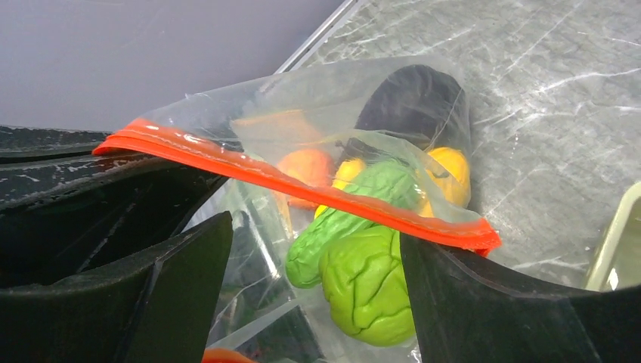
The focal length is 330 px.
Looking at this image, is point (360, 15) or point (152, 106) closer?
point (360, 15)

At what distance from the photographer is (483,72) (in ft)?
1.024

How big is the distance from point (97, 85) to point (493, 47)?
0.443m

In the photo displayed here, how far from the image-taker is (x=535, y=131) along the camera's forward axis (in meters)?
0.280

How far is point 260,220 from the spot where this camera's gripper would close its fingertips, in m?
0.264

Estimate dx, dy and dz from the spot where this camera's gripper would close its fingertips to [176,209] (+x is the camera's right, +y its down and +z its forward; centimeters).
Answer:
(-5.1, -0.7, -2.6)

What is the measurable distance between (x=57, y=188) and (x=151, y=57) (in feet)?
1.221

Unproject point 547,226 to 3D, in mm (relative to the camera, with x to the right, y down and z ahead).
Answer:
(178, 37, 261)

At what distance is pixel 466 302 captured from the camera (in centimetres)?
7.7

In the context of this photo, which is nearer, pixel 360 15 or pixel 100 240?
pixel 100 240

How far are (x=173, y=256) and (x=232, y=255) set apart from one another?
1.069ft

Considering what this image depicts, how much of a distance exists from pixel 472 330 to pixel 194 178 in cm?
9.9

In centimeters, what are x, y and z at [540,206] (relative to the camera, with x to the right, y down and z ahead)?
(17.6, 2.1, 26.6)

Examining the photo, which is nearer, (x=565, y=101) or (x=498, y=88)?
(x=565, y=101)

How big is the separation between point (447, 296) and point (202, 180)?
9.1 centimetres

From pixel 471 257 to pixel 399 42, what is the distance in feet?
1.066

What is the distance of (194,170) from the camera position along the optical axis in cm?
11.7

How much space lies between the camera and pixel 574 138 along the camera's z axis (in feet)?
0.870

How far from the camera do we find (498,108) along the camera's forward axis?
299mm

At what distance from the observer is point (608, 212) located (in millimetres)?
244

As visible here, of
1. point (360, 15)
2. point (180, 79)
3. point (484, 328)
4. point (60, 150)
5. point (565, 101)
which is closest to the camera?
point (484, 328)

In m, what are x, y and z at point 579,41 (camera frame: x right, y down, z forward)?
(0.217, -0.119, 0.279)

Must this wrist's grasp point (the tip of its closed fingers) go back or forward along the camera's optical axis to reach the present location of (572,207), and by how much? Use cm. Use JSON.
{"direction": "forward", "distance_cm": 10.7}

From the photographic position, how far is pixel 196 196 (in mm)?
125

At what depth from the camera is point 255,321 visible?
1.144 ft

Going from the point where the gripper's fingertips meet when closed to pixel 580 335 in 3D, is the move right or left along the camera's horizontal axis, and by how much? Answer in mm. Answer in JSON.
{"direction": "right", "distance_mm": 43}

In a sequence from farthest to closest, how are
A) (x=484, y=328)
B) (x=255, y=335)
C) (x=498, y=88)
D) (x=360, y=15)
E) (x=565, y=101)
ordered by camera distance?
(x=360, y=15), (x=255, y=335), (x=498, y=88), (x=565, y=101), (x=484, y=328)
